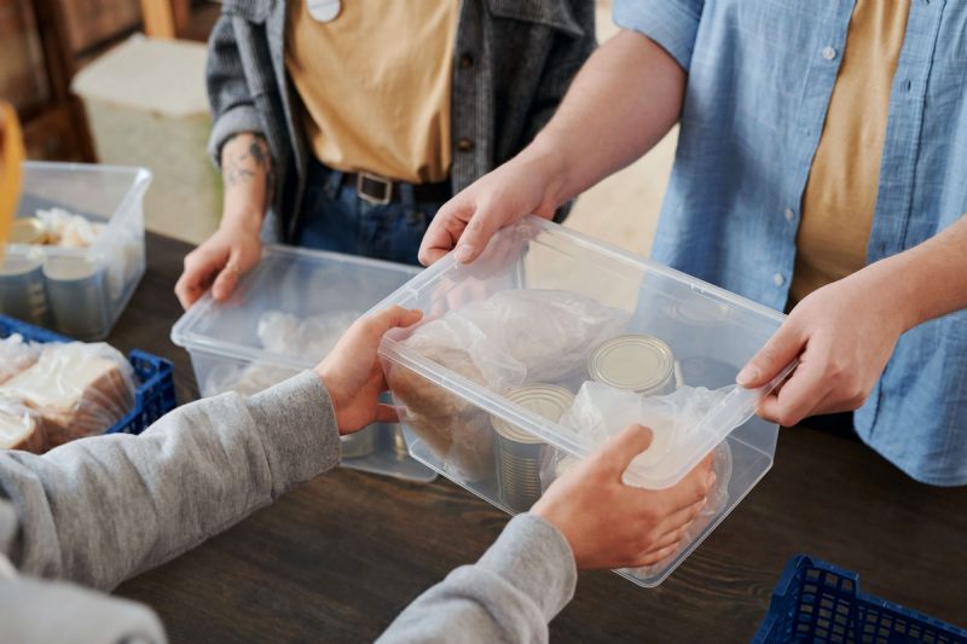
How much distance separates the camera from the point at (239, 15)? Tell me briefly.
Estimated at 1.75 metres.

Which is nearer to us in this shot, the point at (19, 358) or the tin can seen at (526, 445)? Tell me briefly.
Going with the tin can seen at (526, 445).

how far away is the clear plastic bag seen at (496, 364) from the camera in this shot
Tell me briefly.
Roughly 1.25 metres from the viewpoint.

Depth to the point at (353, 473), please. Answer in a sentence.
It's roughly 1.48 metres from the lens.

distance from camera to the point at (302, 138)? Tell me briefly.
Estimated at 1.81 metres.

